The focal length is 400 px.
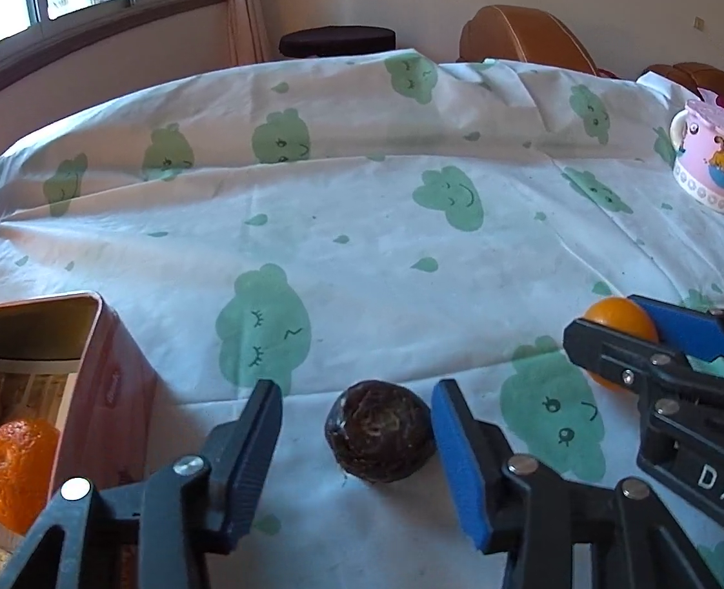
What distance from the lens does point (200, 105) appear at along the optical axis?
27.2 cm

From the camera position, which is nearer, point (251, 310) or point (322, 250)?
point (251, 310)

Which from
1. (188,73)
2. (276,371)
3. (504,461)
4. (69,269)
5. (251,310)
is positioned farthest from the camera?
(188,73)

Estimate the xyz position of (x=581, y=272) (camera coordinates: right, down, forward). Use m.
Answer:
(0.124, -0.012, 0.198)

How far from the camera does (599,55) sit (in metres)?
1.802

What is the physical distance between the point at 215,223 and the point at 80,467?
17.2 cm

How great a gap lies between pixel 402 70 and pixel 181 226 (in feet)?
0.723

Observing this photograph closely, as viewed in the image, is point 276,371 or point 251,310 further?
point 251,310

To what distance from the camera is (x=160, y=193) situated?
25.0 cm

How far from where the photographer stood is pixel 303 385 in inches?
6.04

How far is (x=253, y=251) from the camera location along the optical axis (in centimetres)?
21.0

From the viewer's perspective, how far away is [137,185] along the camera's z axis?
254 mm

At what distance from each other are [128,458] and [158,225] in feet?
0.524

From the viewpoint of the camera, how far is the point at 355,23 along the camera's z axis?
1.974 metres

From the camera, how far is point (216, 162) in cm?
27.5

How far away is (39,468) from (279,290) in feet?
0.441

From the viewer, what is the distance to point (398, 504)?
4.70 inches

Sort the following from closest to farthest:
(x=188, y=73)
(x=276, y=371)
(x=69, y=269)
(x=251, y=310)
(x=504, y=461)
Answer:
(x=504, y=461), (x=276, y=371), (x=251, y=310), (x=69, y=269), (x=188, y=73)

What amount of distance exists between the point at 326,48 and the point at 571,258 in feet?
6.038

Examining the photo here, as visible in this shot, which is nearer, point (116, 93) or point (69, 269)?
point (69, 269)

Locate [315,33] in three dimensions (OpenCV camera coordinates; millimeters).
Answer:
(-237, -1367, 1732)

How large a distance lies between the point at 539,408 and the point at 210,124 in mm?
288

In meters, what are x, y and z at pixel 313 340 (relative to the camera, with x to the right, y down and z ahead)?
(-0.021, 0.020, 0.170)
